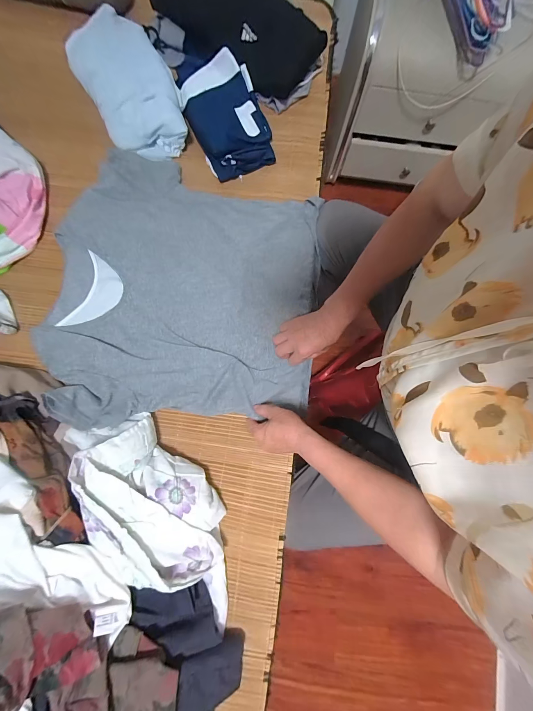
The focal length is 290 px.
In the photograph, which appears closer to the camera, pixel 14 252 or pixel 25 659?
pixel 25 659

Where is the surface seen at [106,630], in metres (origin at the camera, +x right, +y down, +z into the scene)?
(-0.222, 0.382, 0.398)

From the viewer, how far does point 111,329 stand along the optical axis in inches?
22.86

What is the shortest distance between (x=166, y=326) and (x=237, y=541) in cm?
41.1

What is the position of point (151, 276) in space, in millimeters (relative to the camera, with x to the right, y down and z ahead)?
(-241, -166, 597)

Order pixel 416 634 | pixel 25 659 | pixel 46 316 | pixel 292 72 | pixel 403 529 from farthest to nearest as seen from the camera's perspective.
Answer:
pixel 416 634 > pixel 292 72 > pixel 46 316 > pixel 25 659 > pixel 403 529

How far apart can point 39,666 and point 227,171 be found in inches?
34.11

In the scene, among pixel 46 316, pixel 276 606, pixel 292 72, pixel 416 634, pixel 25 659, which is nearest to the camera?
pixel 25 659

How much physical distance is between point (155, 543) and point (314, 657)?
0.777 meters

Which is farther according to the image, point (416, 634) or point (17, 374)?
point (416, 634)

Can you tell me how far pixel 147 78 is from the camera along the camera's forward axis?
60.8cm

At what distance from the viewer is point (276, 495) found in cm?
48.9

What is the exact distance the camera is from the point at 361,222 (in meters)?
0.567

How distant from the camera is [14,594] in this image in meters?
0.427

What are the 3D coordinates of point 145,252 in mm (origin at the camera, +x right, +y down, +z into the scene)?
(-258, -220, 610)

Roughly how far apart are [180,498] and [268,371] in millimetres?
261

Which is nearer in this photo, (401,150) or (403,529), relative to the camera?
(403,529)

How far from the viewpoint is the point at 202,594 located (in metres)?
0.461

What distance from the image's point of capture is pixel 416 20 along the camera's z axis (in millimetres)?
681

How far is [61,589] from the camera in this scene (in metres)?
0.425

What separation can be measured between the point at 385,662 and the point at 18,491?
1.074 m

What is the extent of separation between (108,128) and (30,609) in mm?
885

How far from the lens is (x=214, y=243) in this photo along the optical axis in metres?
0.596
